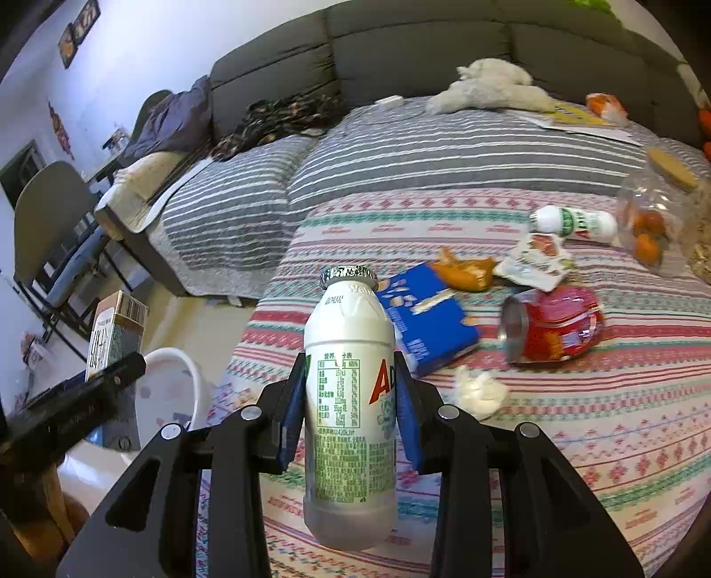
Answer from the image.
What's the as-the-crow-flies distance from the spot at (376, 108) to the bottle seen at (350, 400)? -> roughly 760 mm
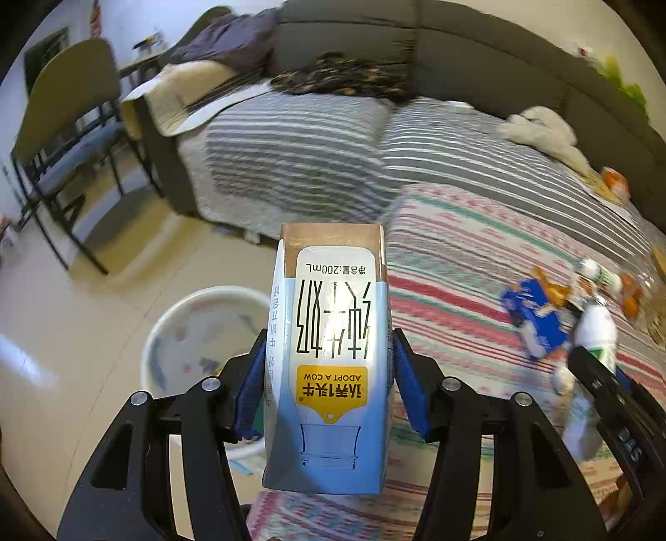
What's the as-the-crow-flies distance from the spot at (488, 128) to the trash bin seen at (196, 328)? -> roughly 770 mm
